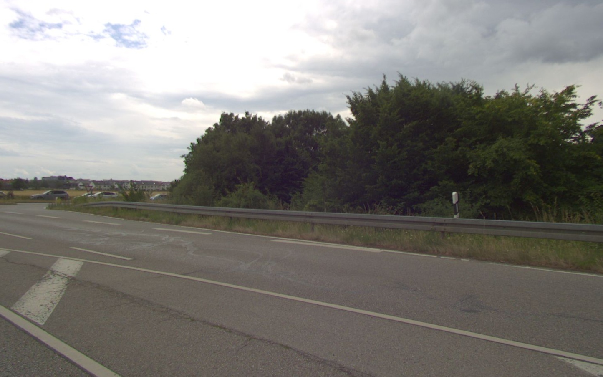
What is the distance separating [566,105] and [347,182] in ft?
30.6

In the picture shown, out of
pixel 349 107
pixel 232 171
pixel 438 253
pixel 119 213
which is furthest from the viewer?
pixel 232 171

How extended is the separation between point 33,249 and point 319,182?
1315cm

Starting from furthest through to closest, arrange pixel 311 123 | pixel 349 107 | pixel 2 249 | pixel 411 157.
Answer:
pixel 311 123, pixel 349 107, pixel 411 157, pixel 2 249

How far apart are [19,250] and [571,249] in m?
12.8

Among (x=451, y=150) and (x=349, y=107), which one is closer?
(x=451, y=150)

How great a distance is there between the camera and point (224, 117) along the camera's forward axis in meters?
42.2

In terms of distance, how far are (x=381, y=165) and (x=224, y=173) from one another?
39.0 ft

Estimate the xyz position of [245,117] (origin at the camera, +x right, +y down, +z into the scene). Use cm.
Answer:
(-586, -717, 4283)

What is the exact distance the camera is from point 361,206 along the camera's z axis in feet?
60.2

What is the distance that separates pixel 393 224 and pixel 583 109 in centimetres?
1142

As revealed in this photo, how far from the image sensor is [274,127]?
37.6 metres

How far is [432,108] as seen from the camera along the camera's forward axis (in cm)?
1782

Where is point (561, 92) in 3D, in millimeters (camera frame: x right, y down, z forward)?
(10660, -3848, 17564)

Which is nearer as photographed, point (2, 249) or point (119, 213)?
point (2, 249)

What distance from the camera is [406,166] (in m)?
17.3

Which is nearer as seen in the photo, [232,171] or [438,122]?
[438,122]

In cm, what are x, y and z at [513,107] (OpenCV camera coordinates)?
(857, -321, 1724)

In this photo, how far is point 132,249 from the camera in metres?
10.2

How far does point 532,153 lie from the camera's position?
1599 centimetres

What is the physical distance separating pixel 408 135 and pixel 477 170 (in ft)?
10.1

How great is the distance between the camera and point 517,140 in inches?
623

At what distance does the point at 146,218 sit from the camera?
19723mm
